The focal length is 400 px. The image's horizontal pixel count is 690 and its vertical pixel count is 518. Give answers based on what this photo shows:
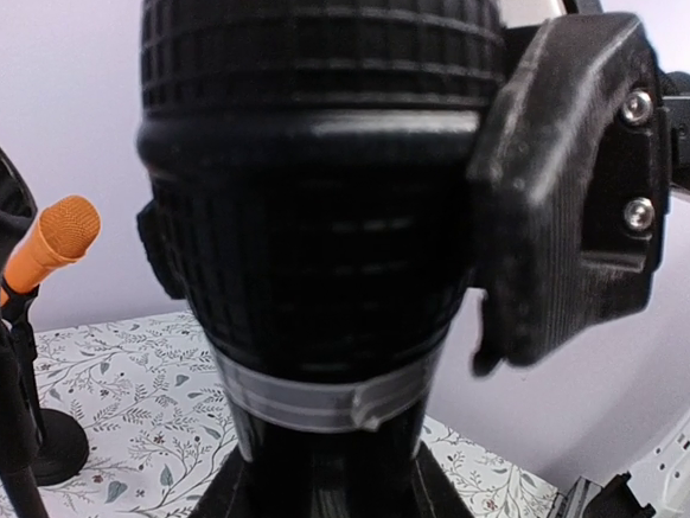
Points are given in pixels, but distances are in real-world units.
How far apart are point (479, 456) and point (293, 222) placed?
595mm

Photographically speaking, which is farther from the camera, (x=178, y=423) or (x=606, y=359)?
(x=606, y=359)

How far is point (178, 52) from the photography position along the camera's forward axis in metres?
0.042

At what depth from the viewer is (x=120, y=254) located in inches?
24.42

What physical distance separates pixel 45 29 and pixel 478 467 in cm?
87.5

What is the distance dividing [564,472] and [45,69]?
3.242 ft

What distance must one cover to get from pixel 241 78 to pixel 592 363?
1.993ft

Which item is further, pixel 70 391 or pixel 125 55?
pixel 125 55

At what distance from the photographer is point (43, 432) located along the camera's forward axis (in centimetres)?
32.0

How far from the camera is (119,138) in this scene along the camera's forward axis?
21.76 inches

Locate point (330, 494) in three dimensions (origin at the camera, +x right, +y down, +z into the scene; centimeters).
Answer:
(-0.2, 4.2, 6.3)

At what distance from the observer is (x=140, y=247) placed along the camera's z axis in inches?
25.45

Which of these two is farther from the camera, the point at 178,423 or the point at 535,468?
the point at 535,468

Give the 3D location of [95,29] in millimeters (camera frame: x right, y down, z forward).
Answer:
(-370, -344, 455)

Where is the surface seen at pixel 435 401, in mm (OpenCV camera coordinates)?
(156, 243, 651)

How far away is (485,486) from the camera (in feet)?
1.509

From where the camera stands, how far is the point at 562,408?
52.1 centimetres

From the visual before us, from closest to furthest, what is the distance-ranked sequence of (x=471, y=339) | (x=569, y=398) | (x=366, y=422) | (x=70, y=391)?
(x=366, y=422)
(x=70, y=391)
(x=569, y=398)
(x=471, y=339)

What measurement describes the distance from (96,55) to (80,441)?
0.531 m

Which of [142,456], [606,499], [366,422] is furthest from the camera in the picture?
[142,456]

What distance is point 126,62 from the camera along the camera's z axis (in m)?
0.513

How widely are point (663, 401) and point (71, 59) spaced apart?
98.2 centimetres

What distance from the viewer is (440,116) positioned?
1.72 inches
